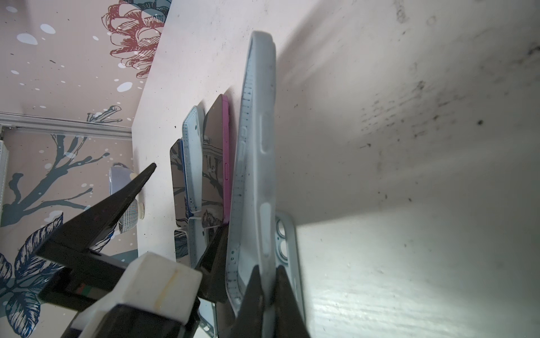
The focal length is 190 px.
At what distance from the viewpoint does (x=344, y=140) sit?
0.434ft

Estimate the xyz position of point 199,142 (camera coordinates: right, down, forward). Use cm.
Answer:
(-10.9, -3.4, 29.7)

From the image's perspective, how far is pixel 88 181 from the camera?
710mm

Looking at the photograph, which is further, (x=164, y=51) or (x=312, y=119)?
(x=164, y=51)

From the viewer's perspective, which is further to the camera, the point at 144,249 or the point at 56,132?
the point at 56,132

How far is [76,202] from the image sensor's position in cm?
67.4

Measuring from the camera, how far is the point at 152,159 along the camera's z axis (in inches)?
20.89

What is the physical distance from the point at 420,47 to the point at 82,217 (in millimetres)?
235

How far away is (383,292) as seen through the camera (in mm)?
115

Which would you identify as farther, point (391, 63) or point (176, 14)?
point (176, 14)

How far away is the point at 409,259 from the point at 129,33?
2.180 ft

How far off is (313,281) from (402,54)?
0.157 m

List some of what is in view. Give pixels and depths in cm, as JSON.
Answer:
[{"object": "pink-edged phone", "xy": [216, 163], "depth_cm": 23.1}]

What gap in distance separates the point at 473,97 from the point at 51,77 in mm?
866

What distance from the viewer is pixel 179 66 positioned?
1.229 feet

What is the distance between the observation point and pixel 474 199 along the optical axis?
3.46 inches

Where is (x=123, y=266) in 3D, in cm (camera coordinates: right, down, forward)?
(-10.7, 6.9, 13.9)

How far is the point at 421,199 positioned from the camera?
0.333 ft
